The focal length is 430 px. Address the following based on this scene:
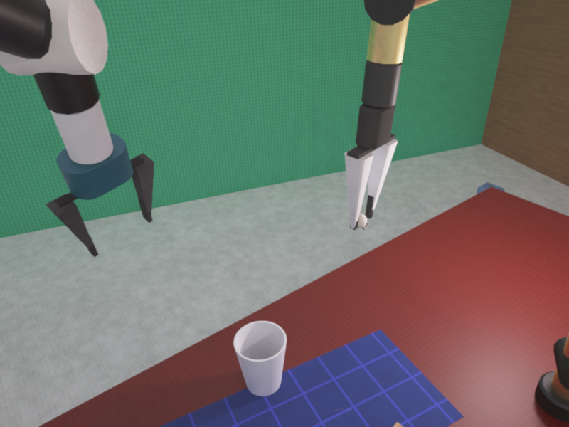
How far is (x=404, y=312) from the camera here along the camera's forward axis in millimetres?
873

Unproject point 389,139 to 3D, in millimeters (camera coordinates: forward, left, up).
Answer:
(581, -140, 99)

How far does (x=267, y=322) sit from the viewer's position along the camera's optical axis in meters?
0.72

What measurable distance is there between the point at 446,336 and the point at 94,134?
69.0cm

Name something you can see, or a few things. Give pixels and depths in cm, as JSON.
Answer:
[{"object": "cup", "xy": [259, 347], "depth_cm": 74.5}]

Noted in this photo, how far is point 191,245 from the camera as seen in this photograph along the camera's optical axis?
2713mm

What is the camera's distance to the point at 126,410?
0.70m

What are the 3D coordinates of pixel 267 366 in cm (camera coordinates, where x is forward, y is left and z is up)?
(66.7, 2.6, -23.5)

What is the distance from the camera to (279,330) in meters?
0.71

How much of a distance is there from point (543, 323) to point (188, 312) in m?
1.71

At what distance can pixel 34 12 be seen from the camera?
351 mm

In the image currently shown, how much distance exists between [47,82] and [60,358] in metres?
1.92

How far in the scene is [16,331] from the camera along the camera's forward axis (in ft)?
6.98

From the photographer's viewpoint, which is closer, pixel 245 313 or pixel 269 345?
pixel 269 345

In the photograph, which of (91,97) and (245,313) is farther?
(245,313)

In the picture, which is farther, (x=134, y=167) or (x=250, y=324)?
(x=250, y=324)

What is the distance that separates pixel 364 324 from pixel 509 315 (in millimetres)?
288

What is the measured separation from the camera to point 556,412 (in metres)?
0.66
